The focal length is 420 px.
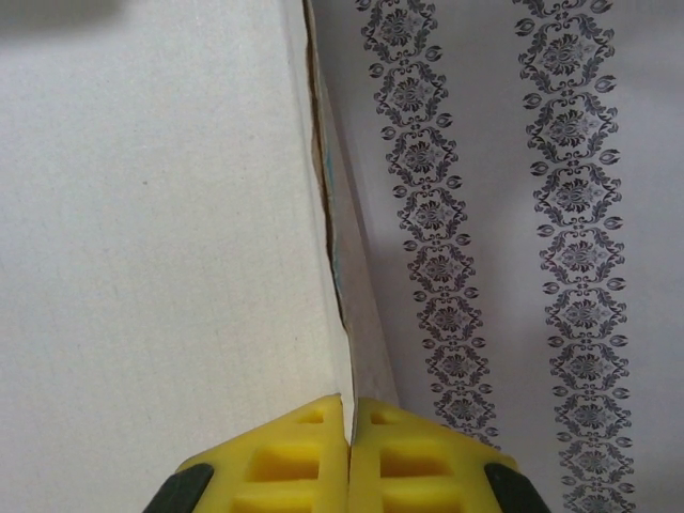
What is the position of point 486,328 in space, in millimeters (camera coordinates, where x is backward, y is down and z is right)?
(-452, 73, 156)

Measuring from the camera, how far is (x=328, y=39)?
40.8cm

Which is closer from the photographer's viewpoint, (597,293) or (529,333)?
(597,293)

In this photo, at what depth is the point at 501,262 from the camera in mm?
423

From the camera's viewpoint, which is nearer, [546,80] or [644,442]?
[546,80]

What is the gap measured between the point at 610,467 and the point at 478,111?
0.403m

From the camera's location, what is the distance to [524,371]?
452 millimetres

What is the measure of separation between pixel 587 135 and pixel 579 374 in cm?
23.9

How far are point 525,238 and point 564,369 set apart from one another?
14.8cm

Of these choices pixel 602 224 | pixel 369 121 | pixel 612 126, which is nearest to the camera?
pixel 612 126

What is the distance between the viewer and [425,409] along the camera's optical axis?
0.516 m

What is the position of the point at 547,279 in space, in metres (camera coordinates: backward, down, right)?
(-0.411, 0.018, 0.202)

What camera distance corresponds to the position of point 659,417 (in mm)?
414

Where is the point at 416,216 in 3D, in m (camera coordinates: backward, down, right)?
(-0.439, -0.046, 0.077)

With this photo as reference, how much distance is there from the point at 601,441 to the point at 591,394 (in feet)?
0.193

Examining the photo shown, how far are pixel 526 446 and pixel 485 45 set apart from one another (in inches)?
16.87

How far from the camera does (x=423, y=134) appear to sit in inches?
16.07

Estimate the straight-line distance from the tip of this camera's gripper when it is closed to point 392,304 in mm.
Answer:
393

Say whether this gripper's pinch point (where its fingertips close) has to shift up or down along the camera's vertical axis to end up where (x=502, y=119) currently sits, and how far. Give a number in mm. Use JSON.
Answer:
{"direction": "up", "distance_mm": 164}

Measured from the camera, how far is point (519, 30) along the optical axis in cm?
35.1

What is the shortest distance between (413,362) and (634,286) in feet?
0.784

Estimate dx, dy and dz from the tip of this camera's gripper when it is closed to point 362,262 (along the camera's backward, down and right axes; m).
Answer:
(-0.346, -0.034, 0.021)

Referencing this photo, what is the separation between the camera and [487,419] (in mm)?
490

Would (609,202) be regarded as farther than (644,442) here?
No

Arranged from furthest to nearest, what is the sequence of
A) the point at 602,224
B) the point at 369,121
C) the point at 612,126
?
the point at 369,121, the point at 602,224, the point at 612,126

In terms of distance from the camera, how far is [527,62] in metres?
0.356
